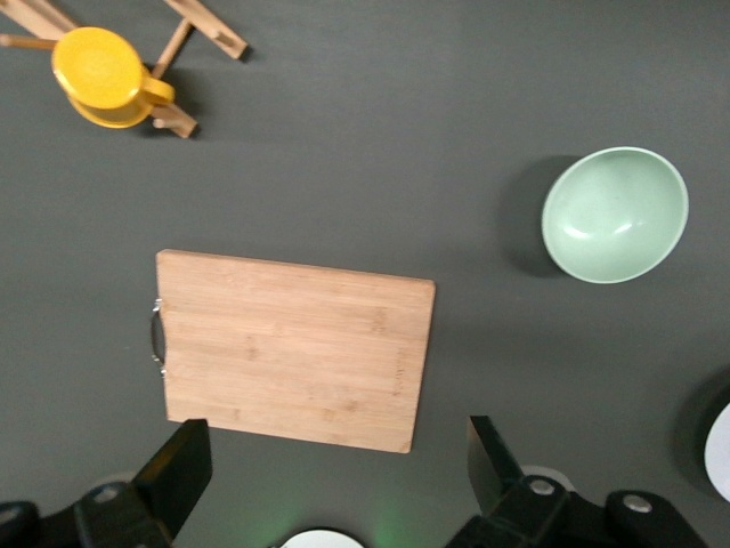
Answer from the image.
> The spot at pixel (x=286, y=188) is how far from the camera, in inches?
19.6 inches
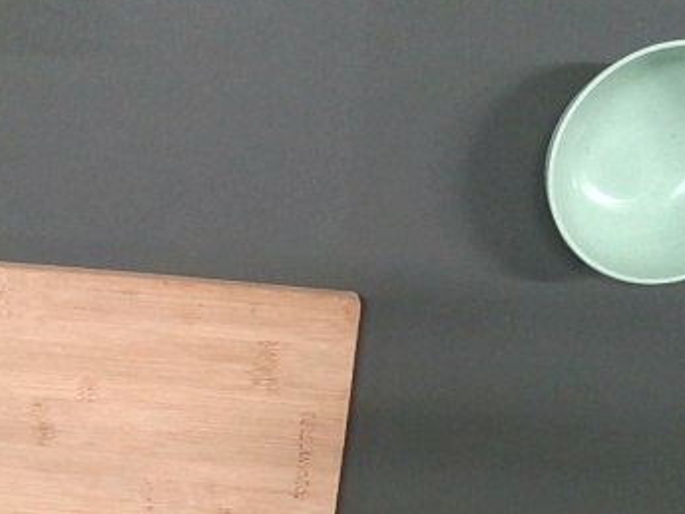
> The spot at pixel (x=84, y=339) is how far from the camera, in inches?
19.8 inches
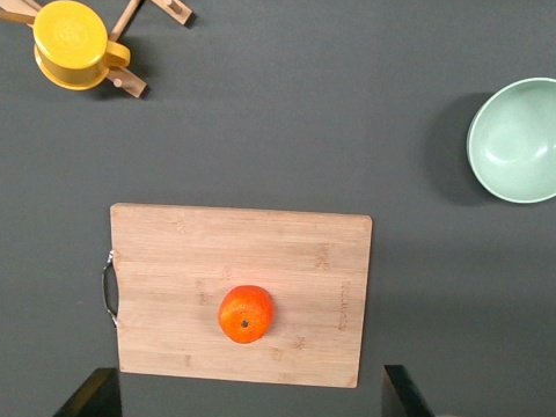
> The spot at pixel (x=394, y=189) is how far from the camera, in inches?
21.9 inches
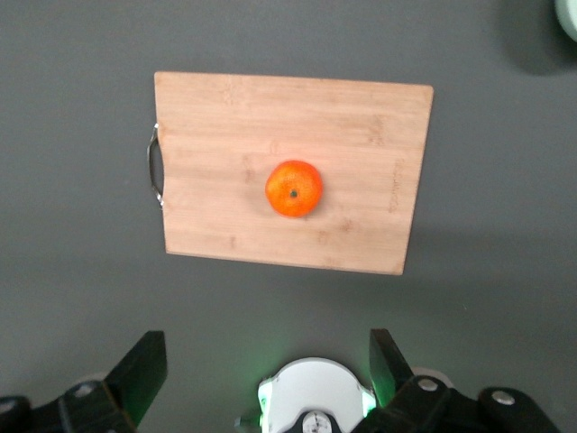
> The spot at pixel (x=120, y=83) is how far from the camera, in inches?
17.2 inches
